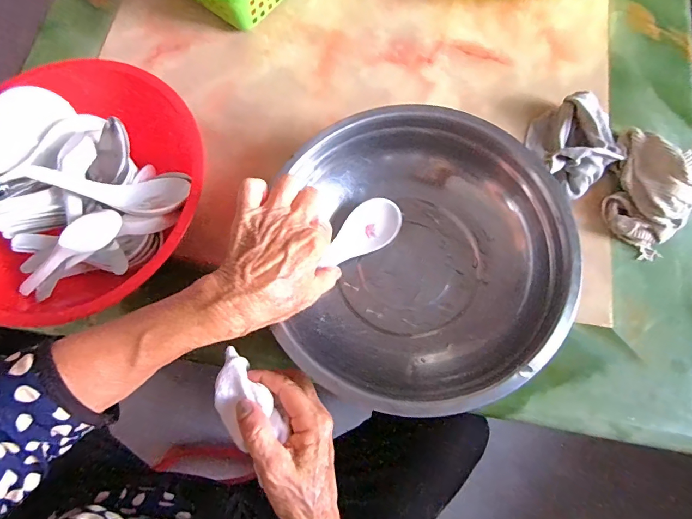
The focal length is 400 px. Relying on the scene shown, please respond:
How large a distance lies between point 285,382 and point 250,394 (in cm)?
2.8

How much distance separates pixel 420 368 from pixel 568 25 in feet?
1.435

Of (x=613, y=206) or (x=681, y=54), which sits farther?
(x=681, y=54)

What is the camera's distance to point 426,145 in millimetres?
387

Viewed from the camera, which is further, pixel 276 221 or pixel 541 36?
pixel 541 36

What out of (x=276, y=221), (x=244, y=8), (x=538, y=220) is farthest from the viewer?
(x=244, y=8)

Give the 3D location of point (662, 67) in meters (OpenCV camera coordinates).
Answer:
(0.354, -0.214, 0.448)

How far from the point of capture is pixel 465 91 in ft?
1.466

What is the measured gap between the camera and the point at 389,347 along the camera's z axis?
1.176ft

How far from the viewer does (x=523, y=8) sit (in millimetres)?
480

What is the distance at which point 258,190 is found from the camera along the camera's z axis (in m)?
0.310

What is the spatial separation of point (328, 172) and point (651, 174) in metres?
0.306

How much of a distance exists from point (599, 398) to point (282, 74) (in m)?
0.473

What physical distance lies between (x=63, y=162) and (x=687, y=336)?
591 millimetres

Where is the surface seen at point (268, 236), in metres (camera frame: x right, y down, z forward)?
(-0.057, -0.017, 0.296)

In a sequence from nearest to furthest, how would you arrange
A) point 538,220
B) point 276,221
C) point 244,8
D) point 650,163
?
point 276,221 < point 538,220 < point 650,163 < point 244,8

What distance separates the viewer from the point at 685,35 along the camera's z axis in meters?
0.457

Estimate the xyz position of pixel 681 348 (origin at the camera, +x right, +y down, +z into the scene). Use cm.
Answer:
(30.4, 8.1, 36.3)

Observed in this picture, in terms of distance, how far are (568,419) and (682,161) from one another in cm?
25.6

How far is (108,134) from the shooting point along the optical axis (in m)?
0.360

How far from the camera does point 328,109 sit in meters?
0.451

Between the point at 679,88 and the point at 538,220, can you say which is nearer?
the point at 538,220

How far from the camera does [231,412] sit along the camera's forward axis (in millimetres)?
306
